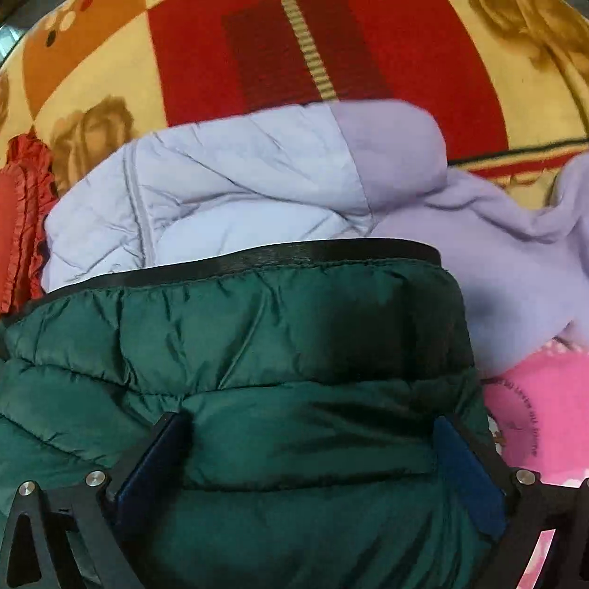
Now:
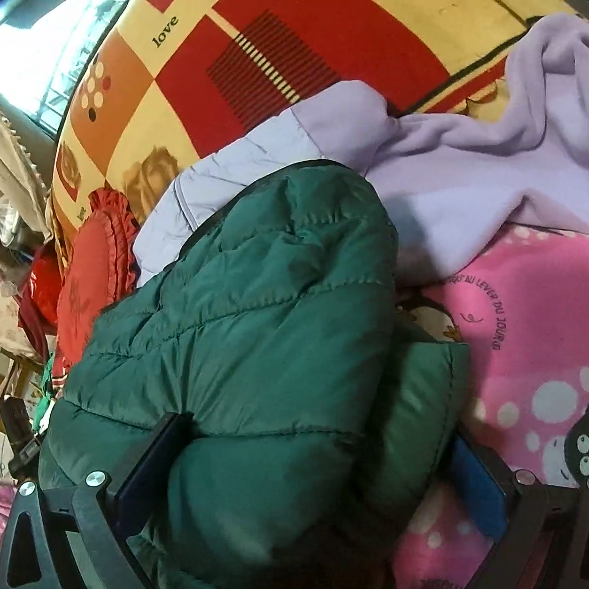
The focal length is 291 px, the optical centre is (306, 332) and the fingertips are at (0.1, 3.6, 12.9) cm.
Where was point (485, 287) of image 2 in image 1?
[523, 395]
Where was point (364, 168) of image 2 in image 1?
[388, 208]
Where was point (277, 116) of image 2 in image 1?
[304, 108]
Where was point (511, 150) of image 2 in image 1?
[531, 239]
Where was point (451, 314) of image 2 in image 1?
[496, 419]
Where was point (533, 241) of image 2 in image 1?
[555, 352]
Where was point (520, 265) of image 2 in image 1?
[547, 376]
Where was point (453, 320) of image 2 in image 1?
[499, 426]
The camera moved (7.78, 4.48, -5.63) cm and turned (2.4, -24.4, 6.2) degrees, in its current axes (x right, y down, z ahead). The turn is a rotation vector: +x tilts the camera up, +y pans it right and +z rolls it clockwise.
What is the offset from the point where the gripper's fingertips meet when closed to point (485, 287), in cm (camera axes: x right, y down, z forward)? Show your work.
Same point in image 1: (523, 395)
Lens distortion: too large to triangulate
Depth ≈ 11.8 cm
Right of the camera ≈ 8.5 cm
Down from the camera ≈ -2.1 cm
From the fingertips = (right, down, depth) - fingertips = (8.5, -2.1, 11.8) - (0.1, 3.6, 12.9) = (8.4, -5.7, -1.1) cm
Between the fingers? no
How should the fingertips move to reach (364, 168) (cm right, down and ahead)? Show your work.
Same point in image 1: (388, 208)
Lens distortion: significant, but it mostly cancels in the depth
Corrected for the turn = (388, 208) rotated by (-2.4, 24.4, -6.2) degrees = (529, 177)
Disparity in x = 529 - 364 = 165 px
Pixels from centre = 529 - 306 = 223 px
Depth = (focal length · move right - pixels from centre · move ahead) / disparity = (291 · 7.78 - 223 · (-5.63)) / 165 = (2263.98 - (-1255.49)) / 165 = 3519.47 / 165 = 21.3 cm
Right of the camera ≈ 4.9 cm
Down from the camera ≈ -13.8 cm
From the fingertips = (right, down, depth) - fingertips = (4.9, -13.8, 21.3) - (0.1, 3.6, 12.9) = (4.8, -17.4, 8.4) cm
Between the fingers? no
